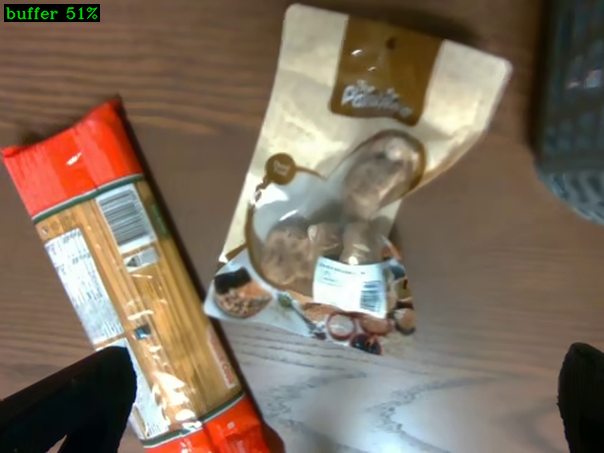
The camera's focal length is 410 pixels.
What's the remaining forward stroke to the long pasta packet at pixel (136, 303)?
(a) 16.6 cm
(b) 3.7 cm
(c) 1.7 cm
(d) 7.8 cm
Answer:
a
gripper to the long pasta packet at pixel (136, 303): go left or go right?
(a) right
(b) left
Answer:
b
